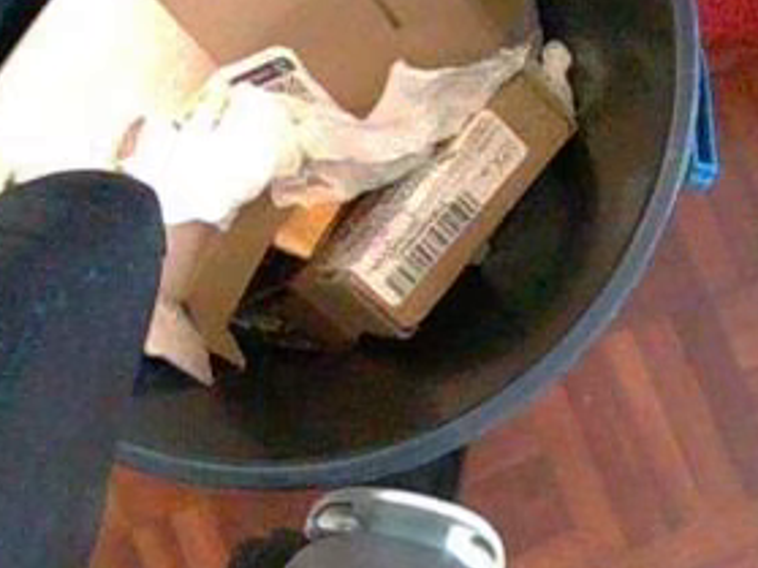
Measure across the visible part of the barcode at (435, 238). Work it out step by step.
Real size: about 5.5 cm
Edge pixels: (391, 290), (471, 197)
Size in pixels = sqrt((471 - 391)^2 + (290 - 197)^2) = 123 px
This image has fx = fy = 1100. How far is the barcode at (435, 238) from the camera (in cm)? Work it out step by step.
Depth = focal length * real size / size in pixels = 1100 * 5.5 / 123 = 49.2 cm
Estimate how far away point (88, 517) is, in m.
0.086
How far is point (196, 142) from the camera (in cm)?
49.4
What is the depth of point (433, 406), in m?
0.393
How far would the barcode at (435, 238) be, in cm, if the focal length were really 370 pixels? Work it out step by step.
Depth = focal length * real size / size in pixels = 370 * 5.5 / 123 = 16.5 cm
